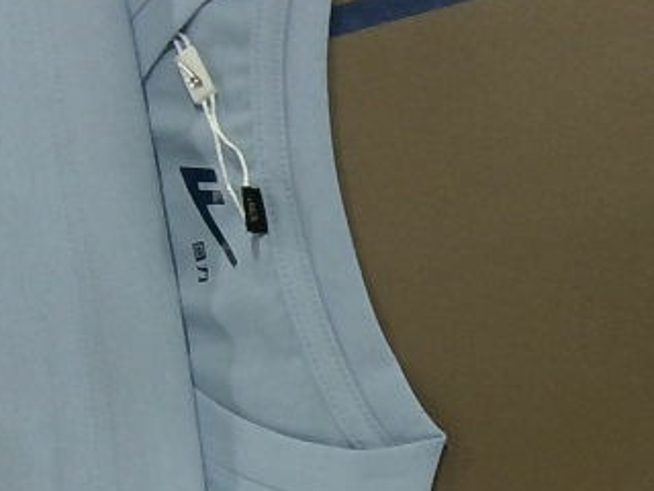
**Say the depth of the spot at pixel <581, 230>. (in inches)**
Its depth is about 11 inches.

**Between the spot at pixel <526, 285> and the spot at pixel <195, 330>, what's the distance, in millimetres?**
It comes to 104 millimetres.

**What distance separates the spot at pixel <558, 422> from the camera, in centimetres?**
Somewhere near 26 centimetres.

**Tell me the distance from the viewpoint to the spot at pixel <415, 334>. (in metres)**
Somewhere near 0.28 metres.

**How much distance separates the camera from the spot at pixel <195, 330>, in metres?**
Maybe 0.30 metres.

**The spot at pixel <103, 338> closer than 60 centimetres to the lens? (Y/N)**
Y

